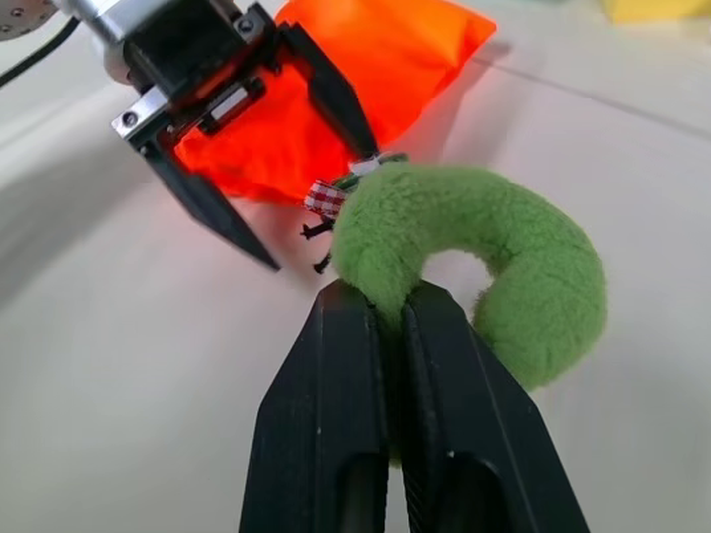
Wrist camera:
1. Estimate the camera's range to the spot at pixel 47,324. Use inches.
9.5 in.
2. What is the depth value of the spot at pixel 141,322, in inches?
9.1 in.
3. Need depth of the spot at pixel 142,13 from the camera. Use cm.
16.2 cm.
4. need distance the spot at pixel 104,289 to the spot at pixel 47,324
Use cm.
3.0 cm.
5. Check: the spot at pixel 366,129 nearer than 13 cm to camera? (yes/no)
No.
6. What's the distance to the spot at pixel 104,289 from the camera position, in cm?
24.7 cm.
